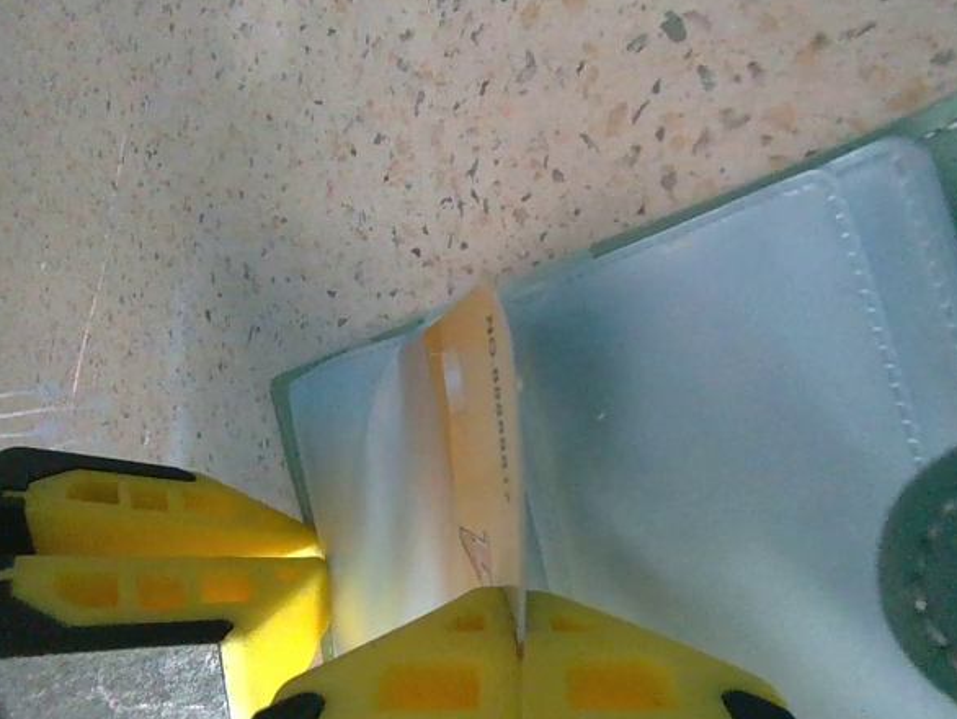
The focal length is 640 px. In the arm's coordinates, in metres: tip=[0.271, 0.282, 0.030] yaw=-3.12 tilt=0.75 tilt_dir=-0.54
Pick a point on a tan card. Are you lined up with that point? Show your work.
Tan card: pixel (485, 428)
Where the gripper would land if lowered straight down: (596, 579)
Error right in the picture ≈ -0.010 m
Error up in the picture ≈ 0.027 m
Picture right, in the arm's axes = (cos(yaw), sin(yaw)) = (cos(-3.12), sin(-3.12)) = (-1.000, -0.022)
Picture up, in the arm's axes = (-sin(yaw), cos(yaw)) = (0.022, -1.000)
Move = error right · picture right + error up · picture up = -0.010 · (-1.000, -0.022) + 0.027 · (0.022, -1.000) = (0.011, -0.027) m
New position = tip + move = (0.271, 0.282) + (0.011, -0.027) = (0.282, 0.255) m
Length of the move = √(0.011² + (-0.027)²) = 0.029 m
Lined up (within 0.02 m)? 0.029 ≥ 0.02, so no
